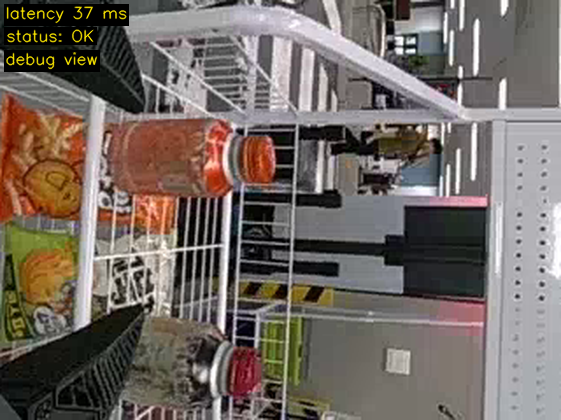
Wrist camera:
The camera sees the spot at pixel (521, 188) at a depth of 43.3 cm.
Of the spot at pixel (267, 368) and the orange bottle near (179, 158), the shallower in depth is the orange bottle near (179, 158).
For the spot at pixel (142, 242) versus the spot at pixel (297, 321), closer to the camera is the spot at pixel (142, 242).
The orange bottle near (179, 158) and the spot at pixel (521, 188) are 38.8 cm apart.
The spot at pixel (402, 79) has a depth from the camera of 35.9 cm.
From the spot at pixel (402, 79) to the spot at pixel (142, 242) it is 40.9 cm.
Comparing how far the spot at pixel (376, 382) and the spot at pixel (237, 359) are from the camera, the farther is the spot at pixel (376, 382).
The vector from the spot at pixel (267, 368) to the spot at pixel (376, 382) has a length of 61.1 cm.
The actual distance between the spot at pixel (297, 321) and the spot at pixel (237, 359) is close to 162.3 cm.
